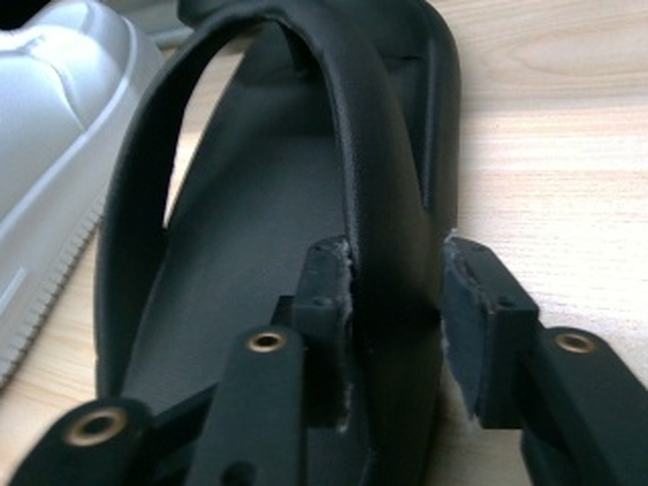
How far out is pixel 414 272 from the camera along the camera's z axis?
0.299 feet

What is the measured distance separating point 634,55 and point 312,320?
168 mm

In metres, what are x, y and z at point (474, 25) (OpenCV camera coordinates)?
(0.072, -0.104, 0.205)

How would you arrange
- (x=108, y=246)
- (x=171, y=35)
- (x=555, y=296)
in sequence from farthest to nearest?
(x=171, y=35), (x=108, y=246), (x=555, y=296)

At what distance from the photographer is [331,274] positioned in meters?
0.081

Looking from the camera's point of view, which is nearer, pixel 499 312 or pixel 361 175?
pixel 499 312

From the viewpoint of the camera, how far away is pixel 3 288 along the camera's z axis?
0.187 meters

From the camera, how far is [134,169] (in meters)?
0.179

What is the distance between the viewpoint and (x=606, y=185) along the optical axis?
0.430 feet

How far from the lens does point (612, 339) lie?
0.350 feet

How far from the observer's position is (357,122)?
92 millimetres

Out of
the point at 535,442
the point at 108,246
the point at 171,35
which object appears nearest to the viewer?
the point at 535,442

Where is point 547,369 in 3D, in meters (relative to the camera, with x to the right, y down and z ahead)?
(0.032, 0.018, 0.060)

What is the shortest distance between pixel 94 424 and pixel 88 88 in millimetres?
223

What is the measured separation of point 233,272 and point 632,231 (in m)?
0.132

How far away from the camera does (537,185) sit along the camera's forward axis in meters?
0.141

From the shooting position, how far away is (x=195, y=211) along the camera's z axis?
0.190 meters

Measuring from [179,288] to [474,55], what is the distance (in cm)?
16.0

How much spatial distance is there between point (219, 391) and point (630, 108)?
16.0cm

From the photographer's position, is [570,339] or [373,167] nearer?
[570,339]

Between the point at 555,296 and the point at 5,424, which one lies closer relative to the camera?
the point at 555,296

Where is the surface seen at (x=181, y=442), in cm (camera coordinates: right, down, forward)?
(-2.0, 2.8, 6.4)

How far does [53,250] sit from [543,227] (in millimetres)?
205
